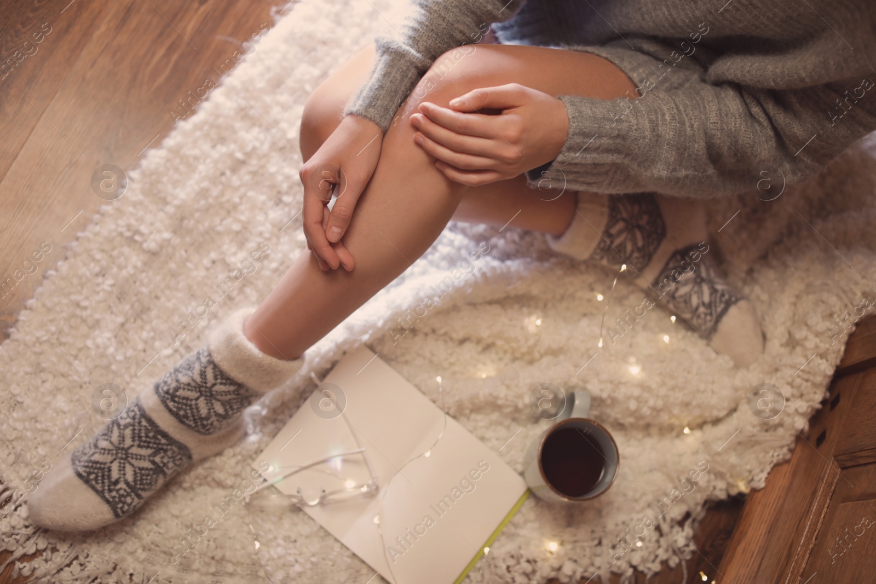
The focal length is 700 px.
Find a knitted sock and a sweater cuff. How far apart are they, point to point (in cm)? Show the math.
Knitted sock: at (160, 433), depth ≈ 71.2 cm
Sweater cuff: at (598, 147), depth ≈ 62.9 cm
Offset in the image plane ≈ 50.8 cm
Depth offset = 71.2 − 62.9 = 8.3 cm
Straight-line distance = √(offset in the image plane² + depth offset²) = √(50.8² + 8.3²) = 51.5 cm
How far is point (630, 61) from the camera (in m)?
0.68
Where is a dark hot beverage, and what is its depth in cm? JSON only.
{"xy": [572, 461], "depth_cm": 71.6}
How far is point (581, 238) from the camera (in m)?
0.76
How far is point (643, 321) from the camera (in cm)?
81.2
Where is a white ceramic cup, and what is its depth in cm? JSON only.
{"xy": [591, 434], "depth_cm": 70.7}
